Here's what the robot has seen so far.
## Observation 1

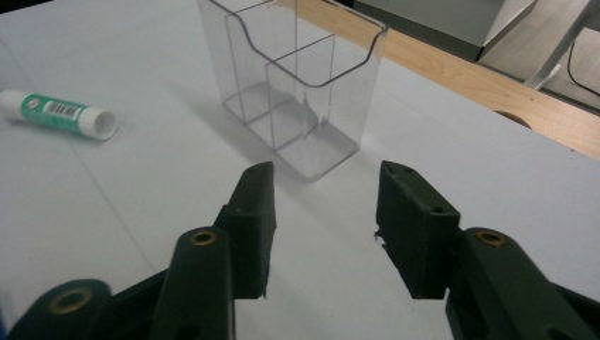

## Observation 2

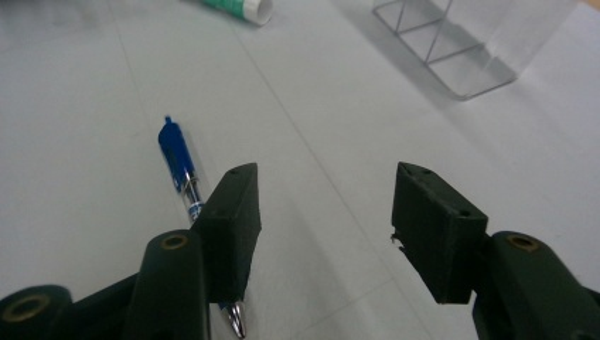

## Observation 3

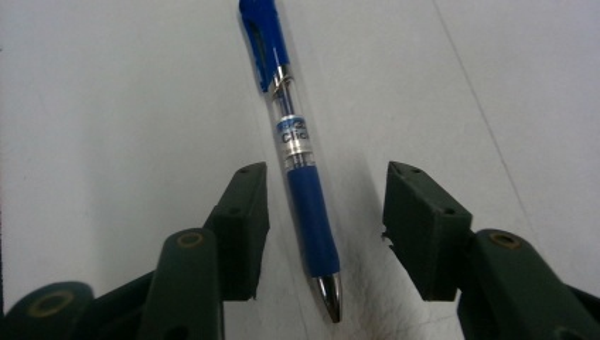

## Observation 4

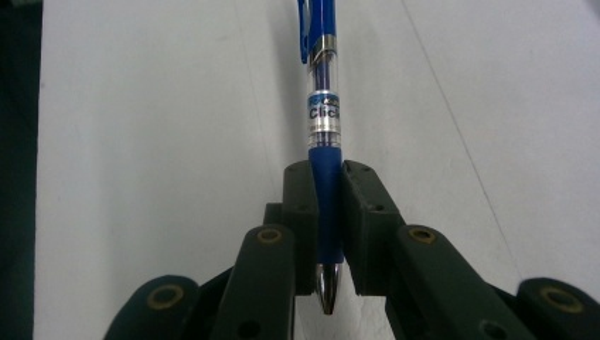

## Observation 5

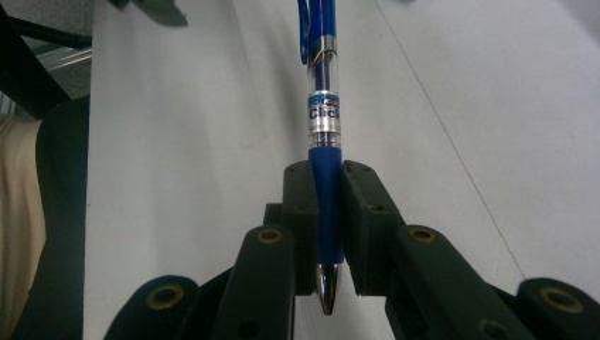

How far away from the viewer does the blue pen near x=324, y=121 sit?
The range from the camera to the blue pen near x=324, y=121 is 9.1 centimetres.

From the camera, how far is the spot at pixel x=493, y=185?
From the viewpoint of this photo, the spot at pixel x=493, y=185 is 14.6 centimetres away.

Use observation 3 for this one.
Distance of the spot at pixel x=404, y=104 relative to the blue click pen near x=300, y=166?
A straight line from the blue click pen near x=300, y=166 to the spot at pixel x=404, y=104 would be 5.3 centimetres long.

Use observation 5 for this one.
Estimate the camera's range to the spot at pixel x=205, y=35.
The spot at pixel x=205, y=35 lies at roughly 20.9 centimetres from the camera.

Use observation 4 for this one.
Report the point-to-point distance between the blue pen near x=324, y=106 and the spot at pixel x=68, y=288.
Going straight from the blue pen near x=324, y=106 to the spot at pixel x=68, y=288 covers 13.1 centimetres.

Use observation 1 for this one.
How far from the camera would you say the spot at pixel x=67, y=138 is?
In camera coordinates, the spot at pixel x=67, y=138 has a depth of 25.9 centimetres.

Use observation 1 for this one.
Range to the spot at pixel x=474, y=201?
The range from the camera to the spot at pixel x=474, y=201 is 22.1 centimetres.

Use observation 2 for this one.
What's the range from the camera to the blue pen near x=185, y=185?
Judging by eye, the blue pen near x=185, y=185 is 18.9 centimetres from the camera.

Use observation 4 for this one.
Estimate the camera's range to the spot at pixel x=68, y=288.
The distance from the camera to the spot at pixel x=68, y=288 is 12.9 centimetres.

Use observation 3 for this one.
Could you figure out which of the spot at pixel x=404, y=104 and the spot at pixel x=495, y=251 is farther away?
In terms of distance to the camera, between the spot at pixel x=404, y=104 and the spot at pixel x=495, y=251 the larger belongs to the spot at pixel x=404, y=104.

